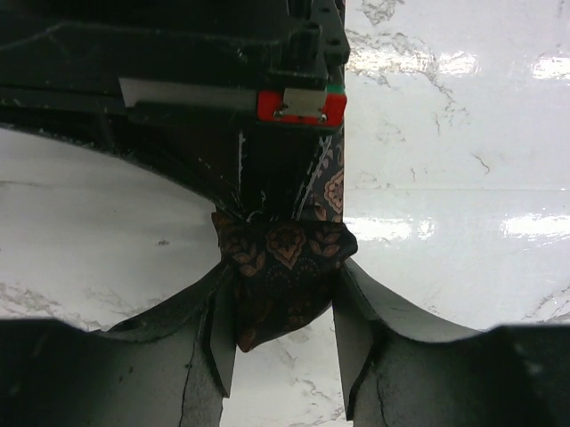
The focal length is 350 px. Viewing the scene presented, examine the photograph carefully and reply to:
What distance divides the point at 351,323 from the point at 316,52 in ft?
0.223

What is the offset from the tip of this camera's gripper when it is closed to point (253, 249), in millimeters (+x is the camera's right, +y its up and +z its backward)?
(-12, 6, 22)

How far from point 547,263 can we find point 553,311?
0.103ft

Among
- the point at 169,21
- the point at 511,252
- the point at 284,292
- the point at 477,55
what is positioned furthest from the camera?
the point at 511,252

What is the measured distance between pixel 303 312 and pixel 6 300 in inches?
5.90

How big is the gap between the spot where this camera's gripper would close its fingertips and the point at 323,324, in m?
0.060

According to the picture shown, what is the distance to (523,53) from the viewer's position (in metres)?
0.164

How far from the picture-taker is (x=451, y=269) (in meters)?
0.188

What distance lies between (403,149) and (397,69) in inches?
1.44

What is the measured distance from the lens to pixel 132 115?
0.260 ft

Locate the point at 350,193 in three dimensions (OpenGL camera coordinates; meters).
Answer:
(0.030, 0.011, -0.173)

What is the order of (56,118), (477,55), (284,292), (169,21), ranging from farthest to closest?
(477,55) → (284,292) → (56,118) → (169,21)

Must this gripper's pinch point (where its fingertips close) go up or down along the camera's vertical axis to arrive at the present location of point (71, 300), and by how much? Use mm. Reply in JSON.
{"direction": "down", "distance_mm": 24}

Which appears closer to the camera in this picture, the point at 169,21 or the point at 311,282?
the point at 169,21

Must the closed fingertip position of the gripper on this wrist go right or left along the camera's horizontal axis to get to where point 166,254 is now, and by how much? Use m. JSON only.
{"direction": "left", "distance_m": 0.059}

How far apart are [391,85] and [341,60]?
0.299 feet

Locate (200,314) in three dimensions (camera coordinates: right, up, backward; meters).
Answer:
(-0.021, -0.023, -0.082)

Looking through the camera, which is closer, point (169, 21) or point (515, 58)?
point (169, 21)

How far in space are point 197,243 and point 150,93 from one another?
4.13 inches

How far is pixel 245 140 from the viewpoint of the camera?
0.371ft

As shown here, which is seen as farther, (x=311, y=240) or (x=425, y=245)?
(x=425, y=245)

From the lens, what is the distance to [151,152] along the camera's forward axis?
11.3 centimetres

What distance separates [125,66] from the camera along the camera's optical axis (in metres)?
0.069

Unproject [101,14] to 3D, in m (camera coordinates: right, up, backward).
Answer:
(-0.035, 0.037, -0.064)

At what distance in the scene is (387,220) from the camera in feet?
0.583

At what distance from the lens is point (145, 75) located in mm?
71

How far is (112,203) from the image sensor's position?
0.164 m
